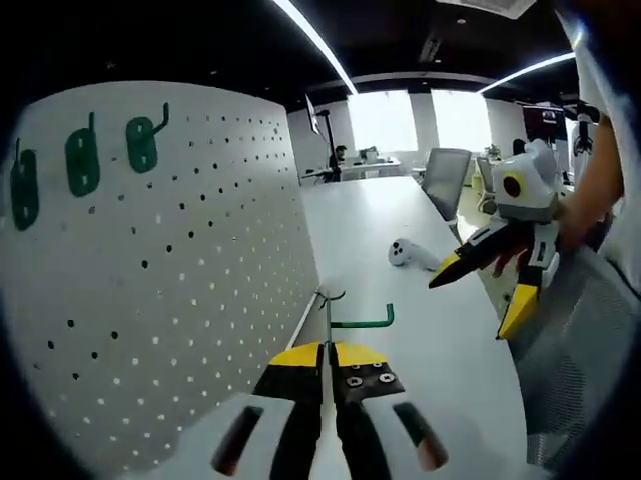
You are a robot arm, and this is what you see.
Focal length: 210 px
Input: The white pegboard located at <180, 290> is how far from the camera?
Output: 14.1 cm.
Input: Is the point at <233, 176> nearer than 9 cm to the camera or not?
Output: No.
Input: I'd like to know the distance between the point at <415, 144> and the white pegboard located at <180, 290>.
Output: 584.2 cm.
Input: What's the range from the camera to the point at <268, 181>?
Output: 27.4 cm.
